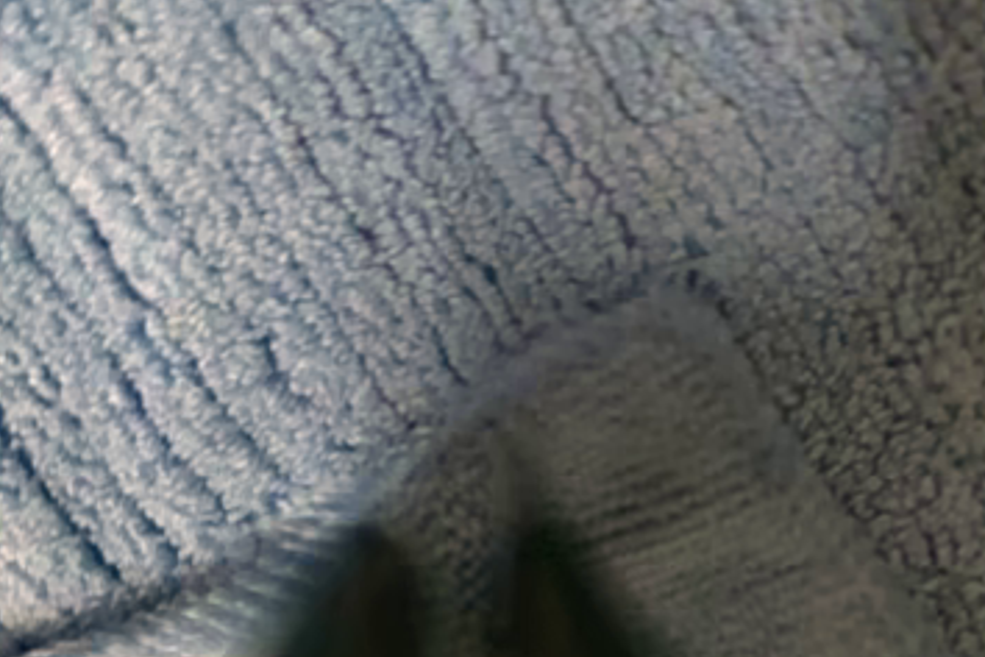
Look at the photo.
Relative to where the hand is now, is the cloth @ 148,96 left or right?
left

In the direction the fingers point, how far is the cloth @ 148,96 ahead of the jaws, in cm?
1.8

